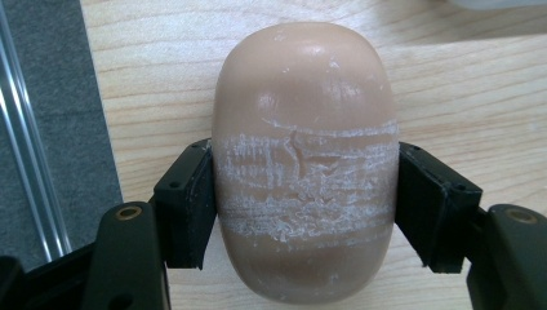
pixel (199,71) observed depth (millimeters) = 106
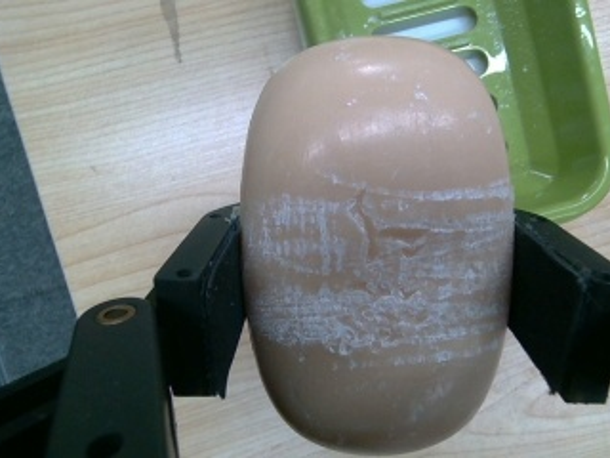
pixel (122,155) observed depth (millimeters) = 173
